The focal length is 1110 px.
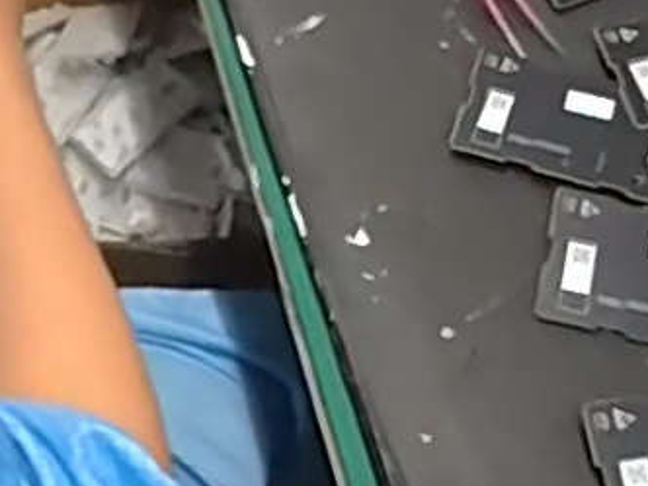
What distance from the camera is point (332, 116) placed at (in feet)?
1.582

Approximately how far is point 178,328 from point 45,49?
472mm

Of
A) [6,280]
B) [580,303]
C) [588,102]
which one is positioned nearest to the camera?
[6,280]

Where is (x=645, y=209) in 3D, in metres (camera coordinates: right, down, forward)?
(0.132, -0.014, 0.451)

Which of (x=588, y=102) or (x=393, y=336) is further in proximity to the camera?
(x=588, y=102)

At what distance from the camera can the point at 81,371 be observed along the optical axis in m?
0.404

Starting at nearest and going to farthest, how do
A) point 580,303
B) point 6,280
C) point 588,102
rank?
point 6,280, point 580,303, point 588,102

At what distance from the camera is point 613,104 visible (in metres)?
0.477

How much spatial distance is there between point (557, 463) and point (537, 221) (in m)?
0.104

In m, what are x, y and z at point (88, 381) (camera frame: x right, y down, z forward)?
(-0.084, 0.049, 0.405)

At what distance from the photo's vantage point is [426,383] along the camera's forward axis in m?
0.419

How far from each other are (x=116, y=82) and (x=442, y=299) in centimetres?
62.6

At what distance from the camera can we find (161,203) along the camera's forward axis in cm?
93.9

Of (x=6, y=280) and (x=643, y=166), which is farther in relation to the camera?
(x=643, y=166)

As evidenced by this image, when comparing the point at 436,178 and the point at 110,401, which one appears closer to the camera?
the point at 110,401

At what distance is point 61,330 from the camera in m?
0.400

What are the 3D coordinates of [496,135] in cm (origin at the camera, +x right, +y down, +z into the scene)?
(7.4, -4.6, 47.0)

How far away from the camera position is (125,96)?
991mm

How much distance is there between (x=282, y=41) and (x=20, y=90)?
0.459 feet

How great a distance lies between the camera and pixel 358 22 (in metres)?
0.509

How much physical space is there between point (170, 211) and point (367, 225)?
0.506 meters

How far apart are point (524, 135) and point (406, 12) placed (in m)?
0.087

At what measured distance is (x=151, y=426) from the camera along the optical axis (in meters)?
0.416
